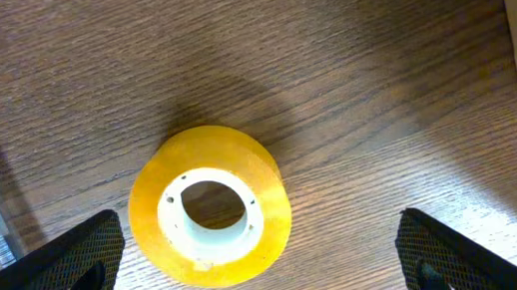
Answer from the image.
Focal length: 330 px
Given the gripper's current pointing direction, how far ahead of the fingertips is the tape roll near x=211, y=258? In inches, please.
0.3in
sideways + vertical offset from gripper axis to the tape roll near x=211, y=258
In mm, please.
Left: 17mm; down: 23mm
